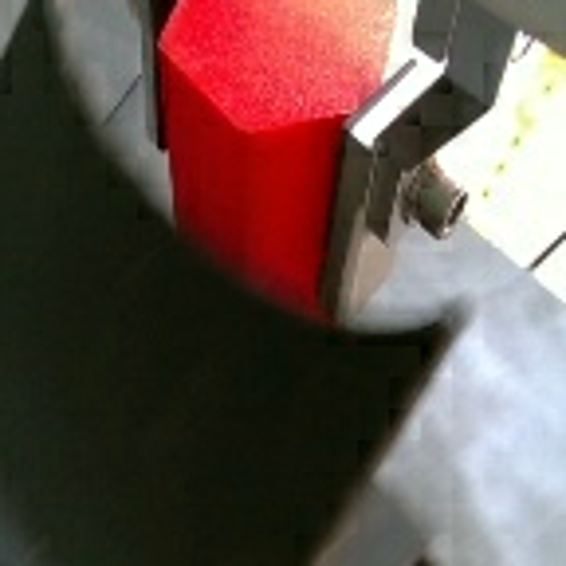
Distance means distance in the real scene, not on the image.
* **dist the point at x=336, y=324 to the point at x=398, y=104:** 30 mm
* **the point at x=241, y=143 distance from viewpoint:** 111 mm
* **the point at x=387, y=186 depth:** 110 mm
